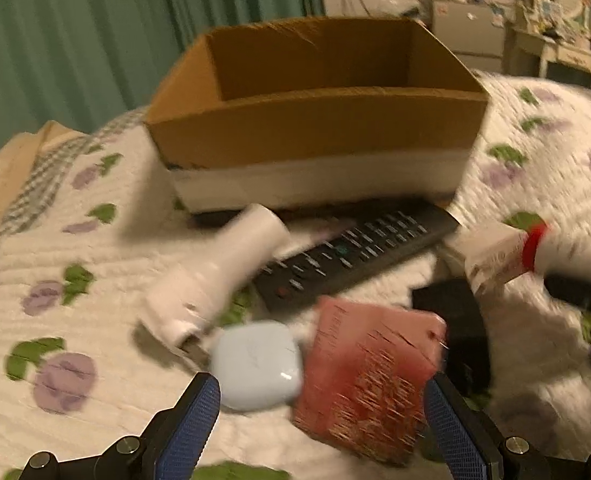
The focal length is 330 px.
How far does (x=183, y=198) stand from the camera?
0.765ft

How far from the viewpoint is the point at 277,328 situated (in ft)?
0.594

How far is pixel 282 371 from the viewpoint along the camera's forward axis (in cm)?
16.1

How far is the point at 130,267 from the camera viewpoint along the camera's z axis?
23.0 cm

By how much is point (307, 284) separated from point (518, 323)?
13.1cm

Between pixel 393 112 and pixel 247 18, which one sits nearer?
pixel 393 112

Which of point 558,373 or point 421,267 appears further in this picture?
point 421,267

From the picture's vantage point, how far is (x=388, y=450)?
121mm

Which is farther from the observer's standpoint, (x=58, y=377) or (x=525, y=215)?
(x=525, y=215)

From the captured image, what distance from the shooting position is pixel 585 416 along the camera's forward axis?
9.5 cm

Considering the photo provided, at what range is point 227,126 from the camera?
0.182 m

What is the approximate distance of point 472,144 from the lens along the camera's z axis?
19.3 cm

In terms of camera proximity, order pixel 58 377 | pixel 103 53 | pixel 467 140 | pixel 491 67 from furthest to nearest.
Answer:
1. pixel 491 67
2. pixel 103 53
3. pixel 467 140
4. pixel 58 377

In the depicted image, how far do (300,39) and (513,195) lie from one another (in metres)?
0.252

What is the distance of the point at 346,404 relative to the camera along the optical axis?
0.458 ft

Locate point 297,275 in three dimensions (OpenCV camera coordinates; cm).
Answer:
(0.1, 2.1, 19.9)

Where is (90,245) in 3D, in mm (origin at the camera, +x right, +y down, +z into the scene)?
(-172, -1, 243)

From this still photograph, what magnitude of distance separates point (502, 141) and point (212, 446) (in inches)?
14.59

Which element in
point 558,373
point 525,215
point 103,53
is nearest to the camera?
point 558,373

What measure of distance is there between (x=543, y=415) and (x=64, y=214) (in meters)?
0.442

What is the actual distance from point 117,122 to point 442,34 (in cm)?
156.5

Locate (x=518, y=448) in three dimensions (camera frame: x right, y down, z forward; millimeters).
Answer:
(56, 50, 57)

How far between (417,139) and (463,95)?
42 millimetres
